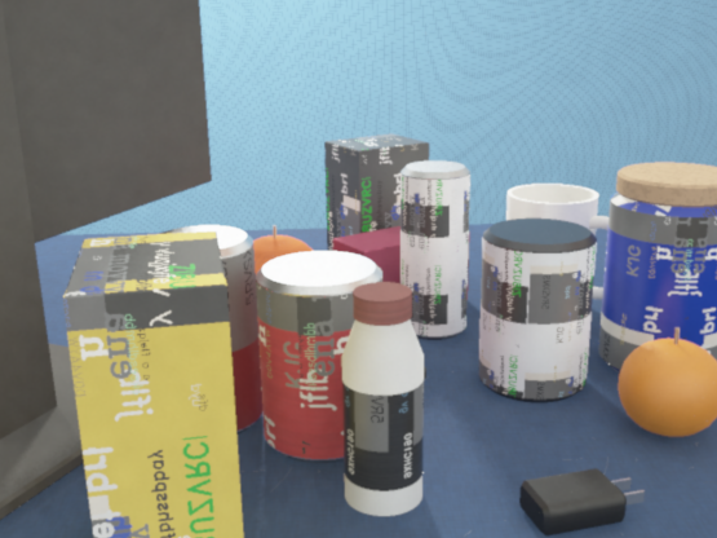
The plug at (576, 501) is how far from the camera? No need to be exact.
17 in.
How far is the jar at (671, 258) to the can at (436, 246)? No need to be exact.
7 in.
please estimate depth for the surface at (297, 258)
No need to be exact.
21 in.
Depth reading at the surface at (591, 216)? No need to be exact.
28 in.
hey which is further back, the can at (436, 246) or the jar at (671, 258)
The can.
I want to know how far the surface at (136, 326) is from the camera. No need to be exact.
14 in.
how far away is the box at (158, 413) from the camera in this shot
No need to be exact.
14 in.
